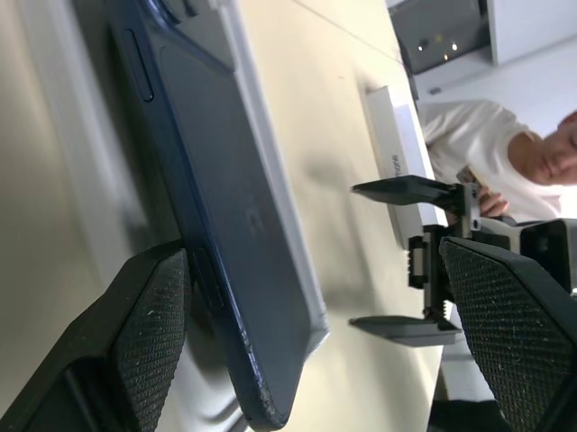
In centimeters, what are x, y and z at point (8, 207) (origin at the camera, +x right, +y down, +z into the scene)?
(-7.4, -0.3, 9.1)

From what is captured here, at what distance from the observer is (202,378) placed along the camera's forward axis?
0.123m

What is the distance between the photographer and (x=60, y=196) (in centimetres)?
10.2

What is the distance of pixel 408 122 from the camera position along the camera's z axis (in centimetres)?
46.5

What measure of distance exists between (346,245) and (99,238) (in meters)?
0.193

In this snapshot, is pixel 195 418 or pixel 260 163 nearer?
pixel 195 418

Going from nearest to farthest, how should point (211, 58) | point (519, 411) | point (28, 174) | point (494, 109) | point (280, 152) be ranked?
point (519, 411)
point (28, 174)
point (211, 58)
point (280, 152)
point (494, 109)

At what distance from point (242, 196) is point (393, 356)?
235mm

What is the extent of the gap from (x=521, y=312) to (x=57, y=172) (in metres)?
0.123

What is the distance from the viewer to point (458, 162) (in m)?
0.968

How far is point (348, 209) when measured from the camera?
289 mm

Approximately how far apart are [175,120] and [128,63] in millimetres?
20

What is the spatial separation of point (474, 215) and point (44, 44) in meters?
0.236

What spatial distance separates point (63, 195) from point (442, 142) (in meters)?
1.024

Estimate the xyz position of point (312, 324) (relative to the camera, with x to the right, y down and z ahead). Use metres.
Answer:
(0.012, 0.054, 0.179)

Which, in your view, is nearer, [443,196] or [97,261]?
[97,261]

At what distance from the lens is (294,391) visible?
122 millimetres

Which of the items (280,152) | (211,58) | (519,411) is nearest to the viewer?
(519,411)

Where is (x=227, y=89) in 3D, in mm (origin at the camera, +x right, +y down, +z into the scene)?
(-27, -57, 156)

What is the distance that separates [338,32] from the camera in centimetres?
38.1

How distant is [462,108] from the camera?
3.200 feet

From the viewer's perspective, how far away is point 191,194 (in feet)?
0.301
